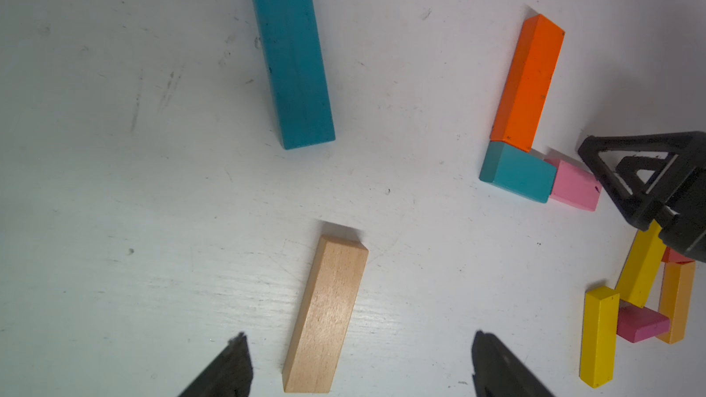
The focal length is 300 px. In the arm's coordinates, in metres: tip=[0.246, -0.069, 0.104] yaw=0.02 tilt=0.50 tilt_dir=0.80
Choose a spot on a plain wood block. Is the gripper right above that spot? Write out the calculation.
Plain wood block: pixel (338, 268)
Where the gripper would land: (314, 253)
Gap right in the image ~ 0.013 m
Gap up in the image ~ -0.008 m
Image right, in the arm's axes = (cos(yaw), sin(yaw)) = (cos(0.02), sin(0.02)) = (1.000, 0.020)
Image up, in the arm's axes = (-sin(yaw), cos(yaw)) = (-0.020, 1.000)
Move = gap right * image right + gap up * image up = 0.013 * (1.000, 0.020) + (-0.008) * (-0.020, 1.000) = (0.013, -0.008) m
Target = tip + move = (0.246, -0.069) + (0.013, -0.008) = (0.259, -0.077) m
Distance to move = sqrt(0.013**2 + (-0.008)**2) = 0.015 m
Lined up (within 0.02 m)? 0.015 < 0.02, so yes
